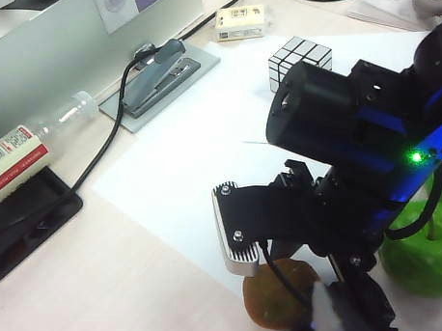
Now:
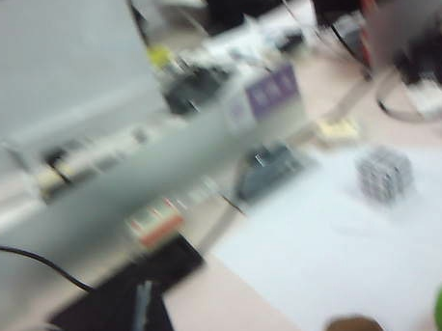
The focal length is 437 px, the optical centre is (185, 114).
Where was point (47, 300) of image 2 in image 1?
out of view
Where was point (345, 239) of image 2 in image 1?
[258, 155]
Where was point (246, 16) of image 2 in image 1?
out of view
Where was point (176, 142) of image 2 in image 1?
[27, 44]
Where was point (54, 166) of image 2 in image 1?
out of view
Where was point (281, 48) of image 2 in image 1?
out of view
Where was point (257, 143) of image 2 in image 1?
[142, 40]
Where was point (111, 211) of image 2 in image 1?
out of view
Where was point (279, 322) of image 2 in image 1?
[183, 273]
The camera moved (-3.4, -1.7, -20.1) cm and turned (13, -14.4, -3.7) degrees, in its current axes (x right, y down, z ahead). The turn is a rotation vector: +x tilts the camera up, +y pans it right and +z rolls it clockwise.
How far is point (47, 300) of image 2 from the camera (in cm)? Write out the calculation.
Same point in image 1: out of view, so can't triangulate
Depth by eye ≈ 76.3 cm
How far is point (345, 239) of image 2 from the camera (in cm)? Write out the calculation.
Same point in image 1: (258, 155)
Lens distortion: small
With the camera's turn undone = (258, 155) rotated by (-13, 14.4, 3.7) degrees = (380, 277)
Parallax in y = 277 − 239 = 38 px
Pixels from centre = 277 − 114 = 163 px
Depth = (focal length × move down − pixels from centre × move ahead) / parallax = (437 × (-1.7) − 163 × (-20.1)) / 38 = (-742.9 − (-3276.3)) / 38 = 2533.4 / 38 = 66.7 cm
